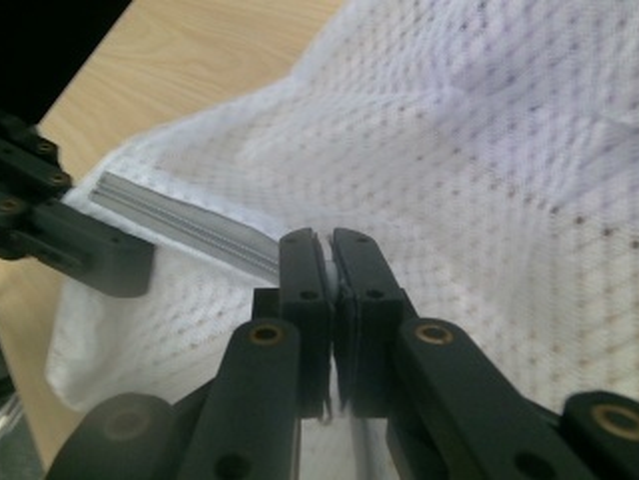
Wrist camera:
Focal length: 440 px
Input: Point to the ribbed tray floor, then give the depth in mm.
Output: Ribbed tray floor not found.
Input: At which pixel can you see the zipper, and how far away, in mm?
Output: 192,227, 124 mm
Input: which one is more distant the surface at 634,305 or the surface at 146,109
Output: The surface at 146,109.
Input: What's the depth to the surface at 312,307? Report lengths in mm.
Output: 75 mm.
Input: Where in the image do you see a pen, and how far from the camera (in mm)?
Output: Pen not visible.
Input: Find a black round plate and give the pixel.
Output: Not found.
